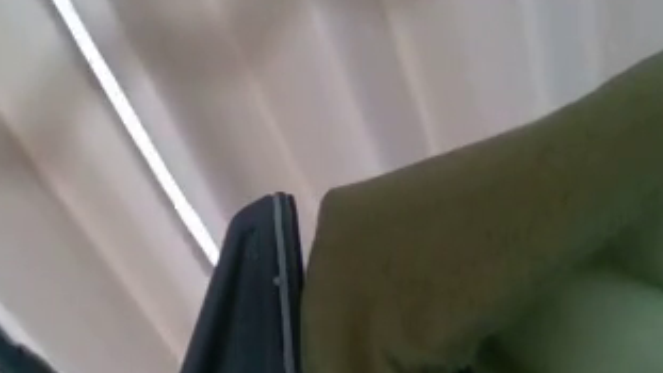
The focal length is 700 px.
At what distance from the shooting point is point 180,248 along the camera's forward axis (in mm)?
673

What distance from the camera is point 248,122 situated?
23.91 inches

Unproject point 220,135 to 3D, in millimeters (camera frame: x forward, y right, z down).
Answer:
(608, -97, -45)

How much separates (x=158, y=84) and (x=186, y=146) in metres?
0.06

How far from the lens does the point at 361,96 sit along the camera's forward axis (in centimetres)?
63.1

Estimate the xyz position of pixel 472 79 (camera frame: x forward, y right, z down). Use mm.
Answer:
(655, 125, -95)

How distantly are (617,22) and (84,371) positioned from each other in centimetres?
63.1

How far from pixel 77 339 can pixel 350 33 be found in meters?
0.41

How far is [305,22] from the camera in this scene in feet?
1.88

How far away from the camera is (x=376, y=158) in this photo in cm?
67.6

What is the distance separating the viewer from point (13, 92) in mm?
531

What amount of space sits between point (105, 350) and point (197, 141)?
275 mm

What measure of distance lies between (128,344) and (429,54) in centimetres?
42.4

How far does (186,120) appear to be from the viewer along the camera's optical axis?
59.0cm

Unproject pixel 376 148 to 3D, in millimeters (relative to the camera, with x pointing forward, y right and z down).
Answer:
(671, 41, -36)

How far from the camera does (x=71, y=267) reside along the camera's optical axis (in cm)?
64.5

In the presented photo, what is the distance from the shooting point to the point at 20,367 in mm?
408

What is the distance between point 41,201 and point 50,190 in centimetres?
1.4
